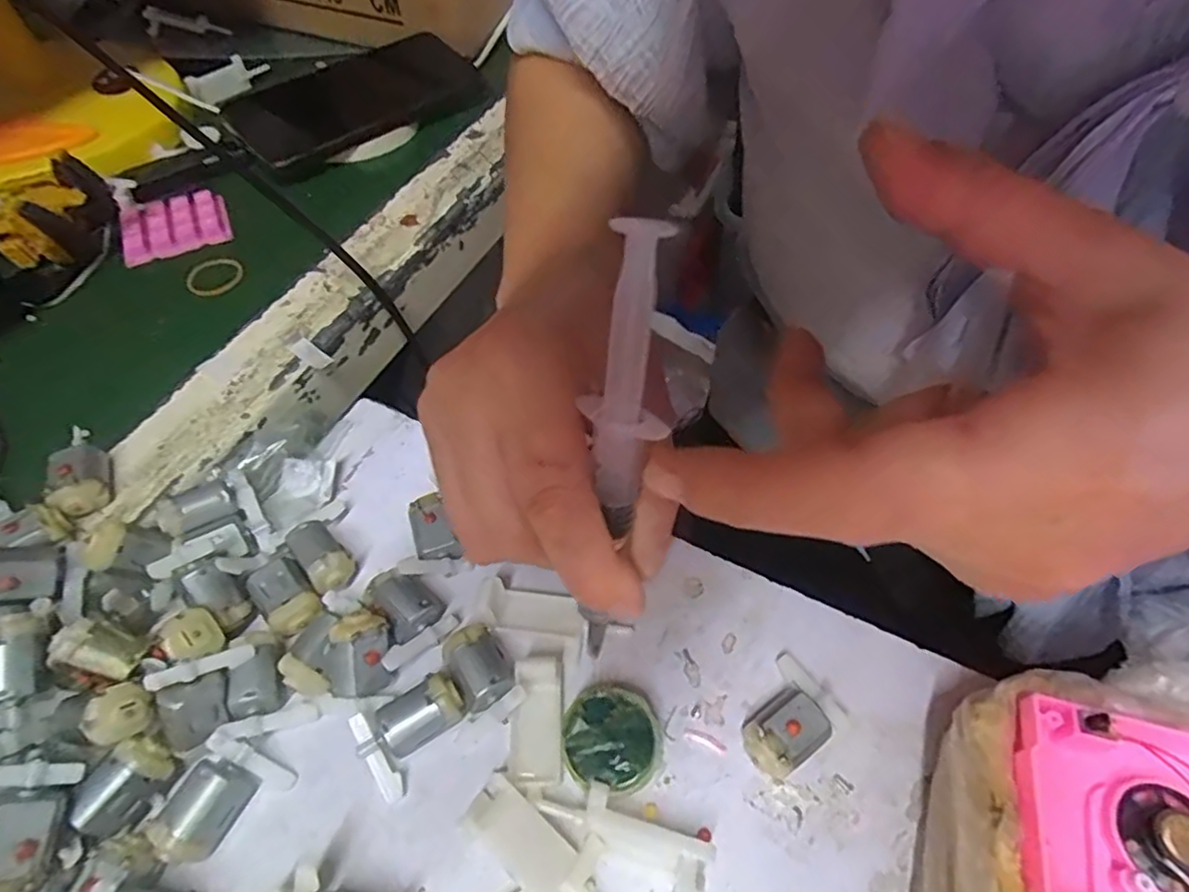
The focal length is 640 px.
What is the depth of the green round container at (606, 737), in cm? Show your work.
Opposite edges: (613, 682), (613, 792)
Physical size ≈ 3.8 cm
Size in pixels = 792 - 682 = 110 px
Distance = focal length × physical size / size in pixels = 640 × 3.8 / 110 = 22.1 cm
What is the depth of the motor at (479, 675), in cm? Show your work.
Opposite edges: (458, 629), (496, 701)
Physical size ≈ 3.0 cm
Size in pixels = √((496 - 458)² + (701 - 629)²) = 81 px
Distance = focal length × physical size / size in pixels = 640 × 3.0 / 81 = 23.7 cm
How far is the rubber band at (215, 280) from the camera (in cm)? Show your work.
Opposite edges: (184, 284), (245, 271)
Physical size ≈ 3.5 cm
Size in pixels = √((245 - 184)² + (284 - 271)²) = 62 px
Distance = focal length × physical size / size in pixels = 640 × 3.5 / 62 = 36.1 cm
